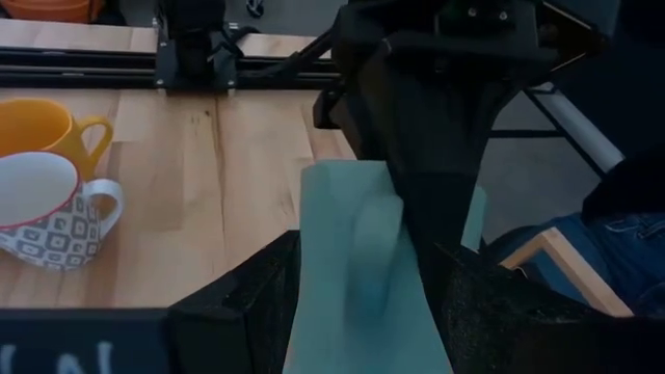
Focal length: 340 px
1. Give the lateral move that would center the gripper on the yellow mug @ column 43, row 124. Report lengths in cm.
Left 33.2 centimeters.
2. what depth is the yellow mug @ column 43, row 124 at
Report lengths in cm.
Approx. 36.5 centimeters.
